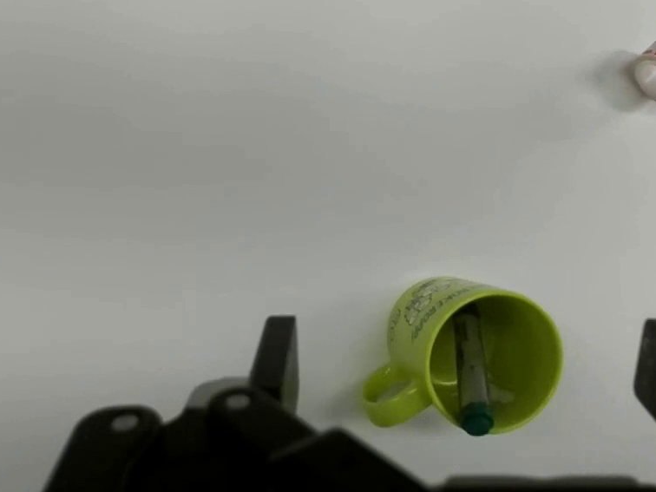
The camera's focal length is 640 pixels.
I'd like to know the distance between pixel (422, 426) and the yellow mug @ (416, 344). (Unit: cm) Format: JSON Answer: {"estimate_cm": 11.3}
Measure how far the green marker @ (471, 359) and pixel (179, 429) are from each other. (Unit: cm) Format: JSON Answer: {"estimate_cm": 29.1}
Tell me the distance from the viewpoint to the yellow mug @ (416, 344). (Unit: cm) Format: JSON Answer: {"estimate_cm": 37.5}
Estimate depth: the green marker @ (471, 359). (Unit: cm) Format: JSON Answer: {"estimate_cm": 38.0}
